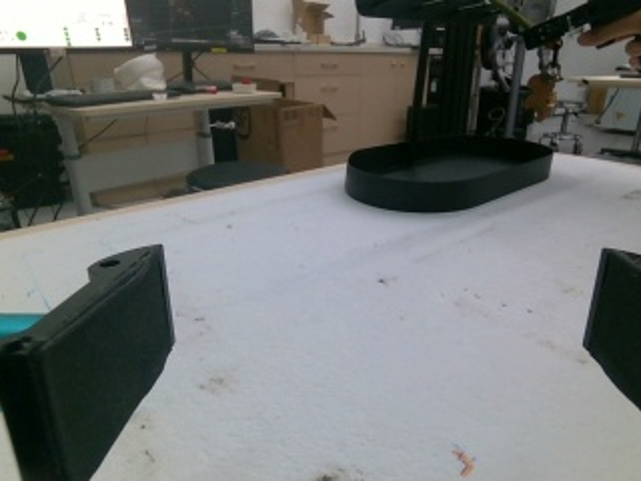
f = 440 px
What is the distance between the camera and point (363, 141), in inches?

I'd estimate 124.4 inches.

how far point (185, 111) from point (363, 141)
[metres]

Roughly 1.883 metres in a straight line.

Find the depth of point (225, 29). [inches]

73.1 inches, roughly.

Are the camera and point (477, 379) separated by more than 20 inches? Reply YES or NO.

NO

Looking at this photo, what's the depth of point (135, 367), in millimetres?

76 millimetres.

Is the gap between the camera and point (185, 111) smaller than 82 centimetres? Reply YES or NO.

NO

